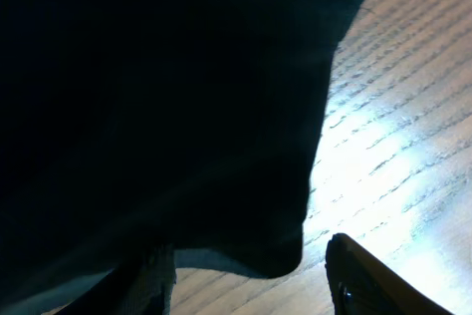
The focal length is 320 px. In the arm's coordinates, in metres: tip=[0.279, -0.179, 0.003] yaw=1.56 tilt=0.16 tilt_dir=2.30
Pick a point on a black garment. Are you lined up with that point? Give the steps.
Black garment: pixel (131, 69)
Going straight down, the gripper lands at: (244, 224)
Error right in the picture ~ -0.030 m
Error up in the picture ~ 0.052 m
Picture right, in the arm's axes = (cos(yaw), sin(yaw)) = (cos(1.56), sin(1.56)) = (0.011, 1.000)
Picture up, in the arm's axes = (-sin(yaw), cos(yaw)) = (-1.000, 0.011)
Move = error right * picture right + error up * picture up = -0.030 * (0.011, 1.000) + 0.052 * (-1.000, 0.011) = (-0.052, -0.029) m
New position = tip + move = (0.279, -0.179) + (-0.052, -0.029) = (0.227, -0.208) m
Distance to move = sqrt((-0.052)**2 + (-0.029)**2) = 0.060 m
Lined up (within 0.02 m)? 0.060 >= 0.02, so no
